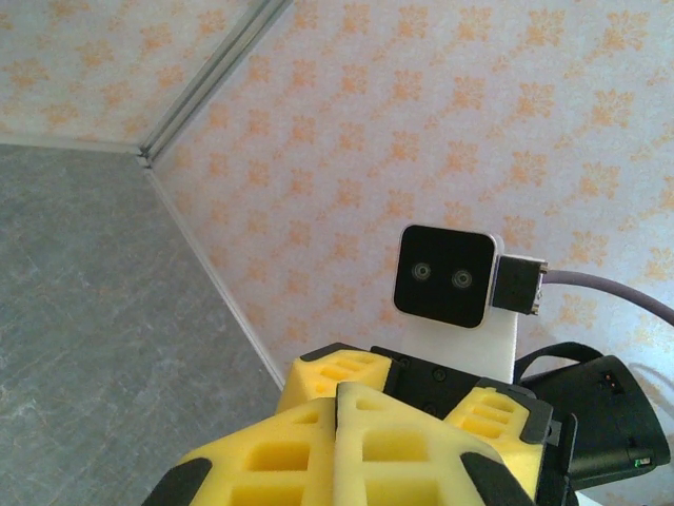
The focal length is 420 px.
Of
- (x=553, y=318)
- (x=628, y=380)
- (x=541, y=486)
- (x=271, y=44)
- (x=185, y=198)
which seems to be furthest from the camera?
(x=185, y=198)

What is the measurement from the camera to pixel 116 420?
49.6 centimetres

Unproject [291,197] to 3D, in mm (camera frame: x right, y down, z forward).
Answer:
(-76, -105, 771)

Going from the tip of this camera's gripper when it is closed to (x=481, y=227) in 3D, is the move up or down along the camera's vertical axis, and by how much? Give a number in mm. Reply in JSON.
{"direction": "up", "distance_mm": 76}

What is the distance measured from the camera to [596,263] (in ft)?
1.92

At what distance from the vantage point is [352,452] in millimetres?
65

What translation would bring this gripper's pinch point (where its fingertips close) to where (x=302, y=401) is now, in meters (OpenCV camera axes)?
(-0.010, 0.008, 0.027)

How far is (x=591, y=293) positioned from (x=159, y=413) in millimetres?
624

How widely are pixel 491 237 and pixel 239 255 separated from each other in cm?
71.3

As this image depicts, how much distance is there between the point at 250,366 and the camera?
71.0 centimetres

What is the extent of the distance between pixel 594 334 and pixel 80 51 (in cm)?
85.5

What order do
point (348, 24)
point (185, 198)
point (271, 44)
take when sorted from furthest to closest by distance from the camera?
point (185, 198) > point (271, 44) > point (348, 24)

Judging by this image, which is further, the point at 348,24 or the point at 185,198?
the point at 185,198

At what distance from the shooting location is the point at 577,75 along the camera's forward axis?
560 millimetres

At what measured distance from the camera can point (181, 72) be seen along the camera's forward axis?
0.76m

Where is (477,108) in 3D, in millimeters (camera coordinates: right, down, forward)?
(219, -219, 619)

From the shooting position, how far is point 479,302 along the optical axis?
0.572ft

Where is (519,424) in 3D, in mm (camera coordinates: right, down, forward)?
(56, 50, 122)

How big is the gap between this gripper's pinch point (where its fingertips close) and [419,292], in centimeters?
10.2

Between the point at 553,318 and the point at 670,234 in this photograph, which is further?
the point at 553,318

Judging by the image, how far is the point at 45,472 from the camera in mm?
416

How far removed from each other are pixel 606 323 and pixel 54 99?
89.6 centimetres

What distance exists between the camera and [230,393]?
2.121 feet

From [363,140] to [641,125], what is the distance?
38.9 cm

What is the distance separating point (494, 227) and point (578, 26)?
28.9cm

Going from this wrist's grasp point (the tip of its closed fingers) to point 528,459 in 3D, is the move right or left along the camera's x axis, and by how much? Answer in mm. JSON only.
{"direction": "right", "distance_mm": 48}
